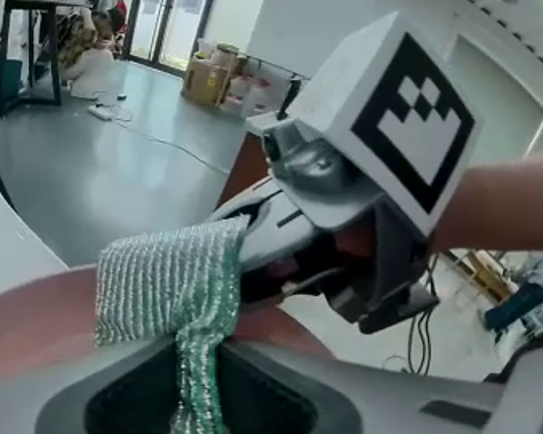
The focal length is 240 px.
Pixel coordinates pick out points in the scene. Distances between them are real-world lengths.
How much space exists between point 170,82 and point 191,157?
2287 millimetres

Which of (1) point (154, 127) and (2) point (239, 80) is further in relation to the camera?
(2) point (239, 80)

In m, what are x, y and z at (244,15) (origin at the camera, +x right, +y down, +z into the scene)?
(-0.194, -2.951, 2.960)

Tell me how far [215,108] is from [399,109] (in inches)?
118.11

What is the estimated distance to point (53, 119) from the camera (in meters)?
1.050

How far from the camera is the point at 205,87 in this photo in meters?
2.656

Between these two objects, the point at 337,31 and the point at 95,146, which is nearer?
the point at 95,146

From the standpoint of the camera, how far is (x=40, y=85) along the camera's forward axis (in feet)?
3.851

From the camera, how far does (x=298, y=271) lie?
0.384ft

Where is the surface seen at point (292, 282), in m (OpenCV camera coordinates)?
(0.011, 0.031, 0.118)

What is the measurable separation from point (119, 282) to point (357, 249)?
4.45 inches

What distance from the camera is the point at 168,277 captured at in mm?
99

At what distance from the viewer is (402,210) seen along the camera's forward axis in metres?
0.093

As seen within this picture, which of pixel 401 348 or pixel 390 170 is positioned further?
pixel 401 348

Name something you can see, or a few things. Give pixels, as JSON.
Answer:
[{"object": "green mesh scrubber", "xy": [168, 282]}]

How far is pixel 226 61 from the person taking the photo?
2.741 m

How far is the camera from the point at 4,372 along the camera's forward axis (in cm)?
6.3

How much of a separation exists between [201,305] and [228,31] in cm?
414.5
